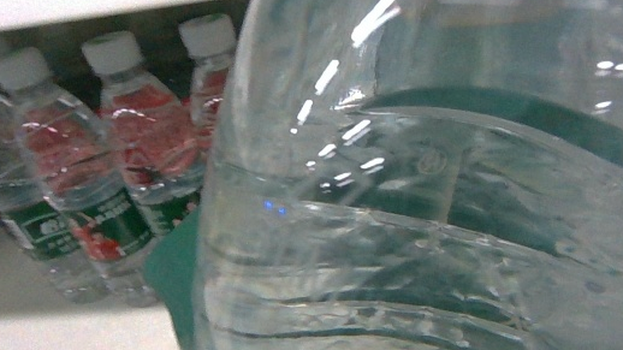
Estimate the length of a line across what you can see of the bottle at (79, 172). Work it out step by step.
True size ≈ 22.3 cm
Endpoints: (18, 50), (145, 304)
Size in pixels = √((145 − 18)² + (304 − 50)²) = 284 px
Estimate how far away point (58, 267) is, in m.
0.417
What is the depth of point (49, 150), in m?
0.335
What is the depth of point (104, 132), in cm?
35.1
